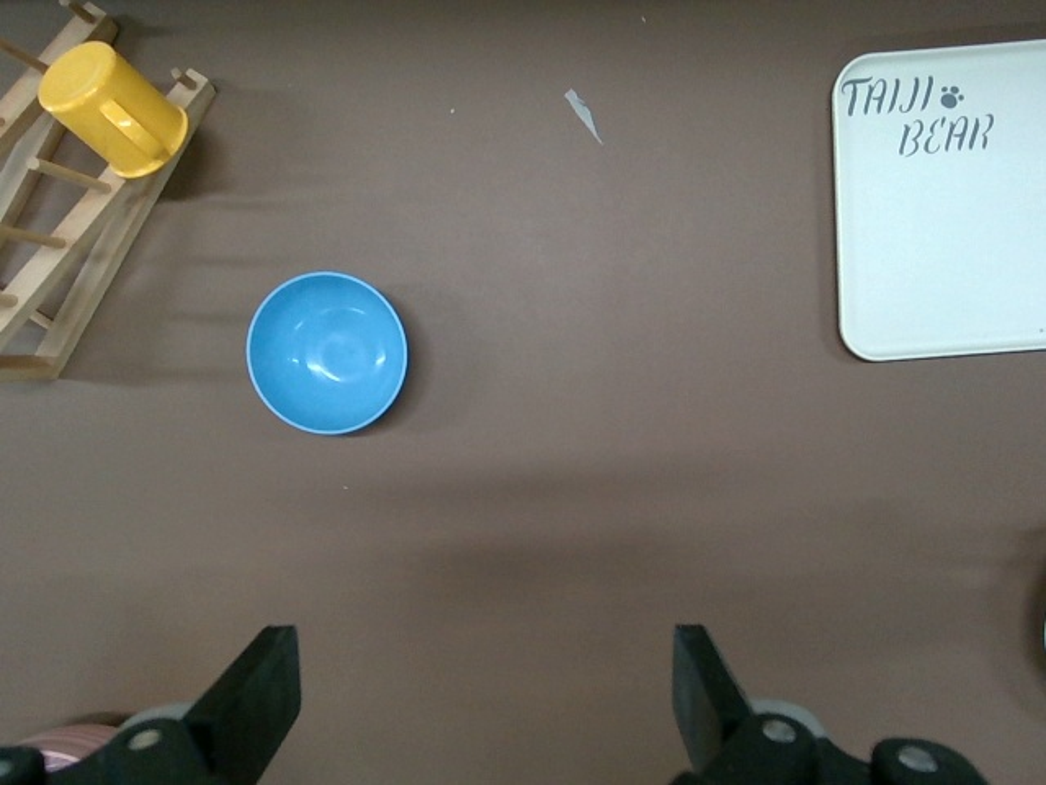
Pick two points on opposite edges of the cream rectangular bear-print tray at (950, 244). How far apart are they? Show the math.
Actual size ≈ 26.6 cm
Edges: (938, 48), (938, 357)
Apparent size = 357 − 48 = 309 px
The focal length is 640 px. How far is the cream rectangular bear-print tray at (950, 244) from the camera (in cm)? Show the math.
Depth = focal length × actual size / apparent size = 640 × 26.6 / 309 = 55.1 cm
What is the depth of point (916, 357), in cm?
56.3
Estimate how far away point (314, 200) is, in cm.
56.1
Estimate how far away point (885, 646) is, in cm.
58.8
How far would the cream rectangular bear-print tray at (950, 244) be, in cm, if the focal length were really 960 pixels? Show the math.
Depth = focal length × actual size / apparent size = 960 × 26.6 / 309 = 82.6 cm
